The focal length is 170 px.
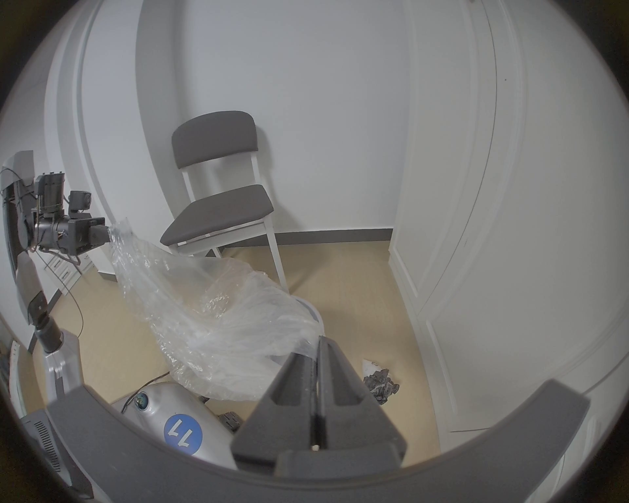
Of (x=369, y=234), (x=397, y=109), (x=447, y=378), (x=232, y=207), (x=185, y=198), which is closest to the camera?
(x=447, y=378)

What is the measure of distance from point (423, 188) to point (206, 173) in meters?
1.05

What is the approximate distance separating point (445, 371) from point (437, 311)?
7.03 inches

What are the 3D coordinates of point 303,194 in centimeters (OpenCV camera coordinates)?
(-5.7, -31.7, 89.5)

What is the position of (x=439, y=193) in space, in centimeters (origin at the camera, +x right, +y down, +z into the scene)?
(35.3, -16.4, 39.1)

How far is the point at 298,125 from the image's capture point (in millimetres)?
672

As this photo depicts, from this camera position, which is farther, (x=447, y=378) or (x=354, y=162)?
(x=354, y=162)

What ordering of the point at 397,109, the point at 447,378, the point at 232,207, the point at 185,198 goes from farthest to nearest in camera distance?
the point at 185,198 → the point at 397,109 → the point at 232,207 → the point at 447,378

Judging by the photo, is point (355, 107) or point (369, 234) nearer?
point (355, 107)

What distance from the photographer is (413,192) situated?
53.8 centimetres

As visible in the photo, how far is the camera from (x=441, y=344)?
0.38m

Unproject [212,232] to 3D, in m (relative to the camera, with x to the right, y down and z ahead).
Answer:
(-0.319, -0.063, 0.483)

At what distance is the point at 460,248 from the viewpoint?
32.6 centimetres

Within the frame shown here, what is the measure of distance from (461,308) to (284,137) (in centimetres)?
93.7

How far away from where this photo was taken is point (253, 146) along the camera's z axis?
0.66 metres

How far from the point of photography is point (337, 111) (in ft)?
2.06

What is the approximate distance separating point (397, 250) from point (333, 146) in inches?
22.94

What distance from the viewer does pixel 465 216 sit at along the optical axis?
0.994ft

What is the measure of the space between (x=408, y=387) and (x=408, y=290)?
366mm

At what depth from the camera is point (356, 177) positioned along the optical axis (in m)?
0.82

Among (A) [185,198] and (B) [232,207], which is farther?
(A) [185,198]

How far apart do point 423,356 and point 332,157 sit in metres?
0.94

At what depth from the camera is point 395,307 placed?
26.87 inches
